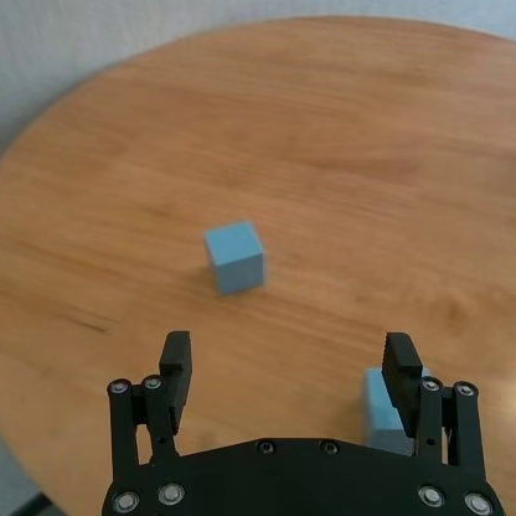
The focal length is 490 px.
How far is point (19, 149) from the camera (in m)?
0.433
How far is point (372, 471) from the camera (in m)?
0.103
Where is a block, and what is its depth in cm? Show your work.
Location: (233, 246)
Edges: (227, 224), (246, 289)
Apparent size = sqrt((246 - 227)**2 + (289 - 224)**2) = 68 px
Real size ~ 4.2 cm
Depth = focal length * real size / apparent size = 490 * 4.2 / 68 = 30.3 cm
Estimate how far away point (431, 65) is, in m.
0.505
